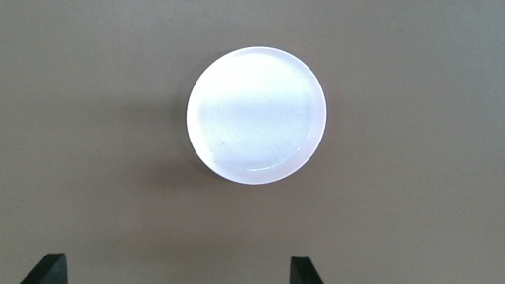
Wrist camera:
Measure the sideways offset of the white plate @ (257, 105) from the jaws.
right: 8.3 centimetres
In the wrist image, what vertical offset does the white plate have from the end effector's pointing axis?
up: 4.8 centimetres
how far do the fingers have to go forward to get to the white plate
35.9 centimetres
